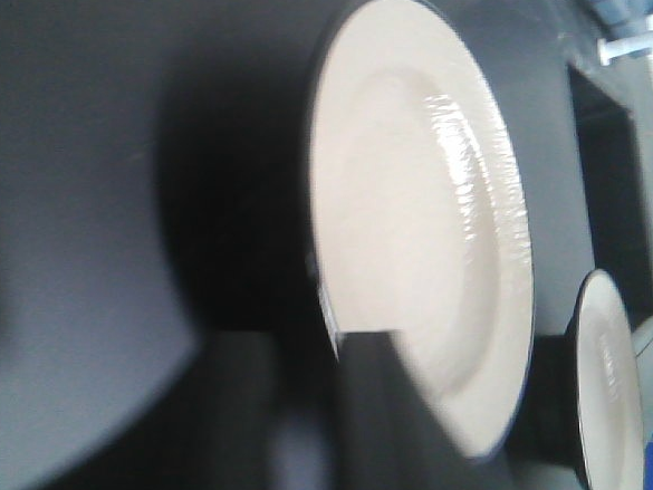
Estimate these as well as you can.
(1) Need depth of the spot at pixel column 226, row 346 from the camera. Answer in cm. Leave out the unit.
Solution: 9.6
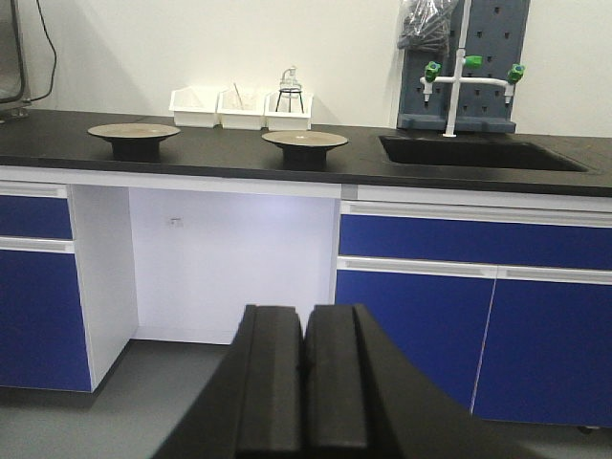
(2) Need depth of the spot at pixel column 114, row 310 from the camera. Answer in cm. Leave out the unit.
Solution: 146.6
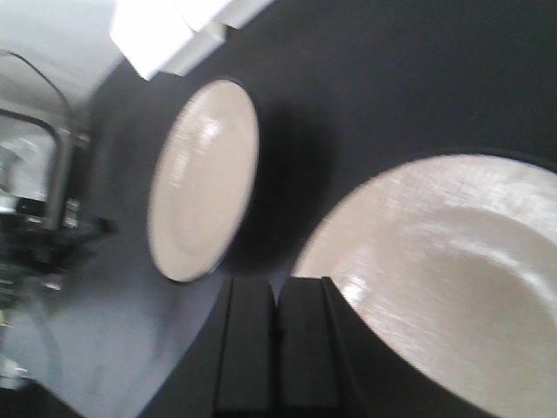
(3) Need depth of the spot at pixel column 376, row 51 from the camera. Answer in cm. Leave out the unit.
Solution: 34.7
